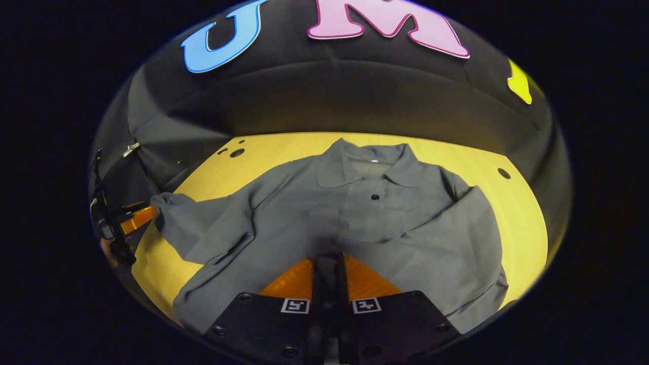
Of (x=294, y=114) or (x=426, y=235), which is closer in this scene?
(x=426, y=235)

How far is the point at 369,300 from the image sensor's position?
0.06 m

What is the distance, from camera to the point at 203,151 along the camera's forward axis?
0.53 metres

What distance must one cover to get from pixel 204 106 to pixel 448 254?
2.455ft

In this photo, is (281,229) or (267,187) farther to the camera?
(267,187)

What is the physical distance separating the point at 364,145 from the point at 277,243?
0.33 metres

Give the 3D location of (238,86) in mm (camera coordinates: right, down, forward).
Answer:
(-239, -311, 318)

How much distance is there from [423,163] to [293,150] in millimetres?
323

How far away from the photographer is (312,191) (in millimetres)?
286

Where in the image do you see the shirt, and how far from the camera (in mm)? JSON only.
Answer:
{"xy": [375, 213], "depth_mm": 237}

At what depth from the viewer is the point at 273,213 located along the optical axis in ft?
0.84

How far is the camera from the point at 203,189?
349mm

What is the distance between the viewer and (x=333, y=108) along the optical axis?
0.38 metres

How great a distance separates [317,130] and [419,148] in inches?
11.89

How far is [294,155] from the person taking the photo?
401 mm

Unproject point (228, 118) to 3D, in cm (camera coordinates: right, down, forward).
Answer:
(-33.5, -26.6, 44.3)

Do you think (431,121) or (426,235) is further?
(431,121)

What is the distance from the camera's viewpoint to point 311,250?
0.637 ft
